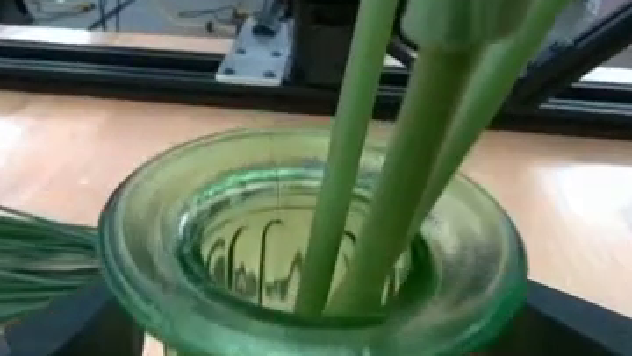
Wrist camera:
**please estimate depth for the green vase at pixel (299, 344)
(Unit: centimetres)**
6.5 cm.

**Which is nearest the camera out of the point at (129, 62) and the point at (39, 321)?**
The point at (39, 321).

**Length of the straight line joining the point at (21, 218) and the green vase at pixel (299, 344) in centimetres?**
22.5 cm.

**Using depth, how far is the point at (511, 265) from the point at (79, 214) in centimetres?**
26.3 cm.

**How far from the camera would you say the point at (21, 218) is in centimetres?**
24.7 cm.

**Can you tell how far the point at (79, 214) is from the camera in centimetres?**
29.4 cm.

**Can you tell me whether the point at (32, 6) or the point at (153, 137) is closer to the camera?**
The point at (153, 137).

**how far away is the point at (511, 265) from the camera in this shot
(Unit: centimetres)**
8.2 cm.

